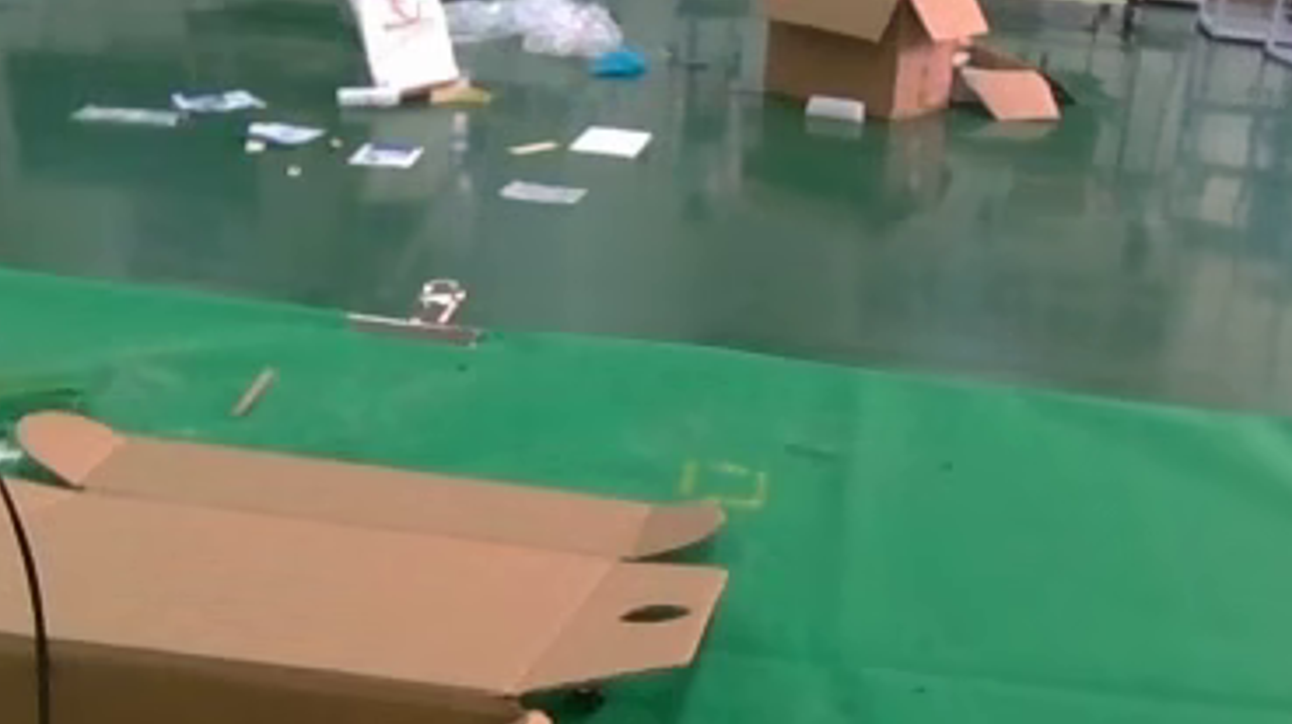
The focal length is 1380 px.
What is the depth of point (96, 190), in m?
3.194
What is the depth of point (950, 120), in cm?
435.3
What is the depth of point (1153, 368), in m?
2.873
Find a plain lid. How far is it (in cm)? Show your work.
Location: (103, 459)
Endpoints: (23, 444), (706, 541)
Apparent size = sqrt((706 - 23)^2 + (541 - 444)^2) = 690 px
Real size ≈ 29.2 cm
Depth = focal length * real size / apparent size = 1380 * 29.2 / 690 = 58.4 cm
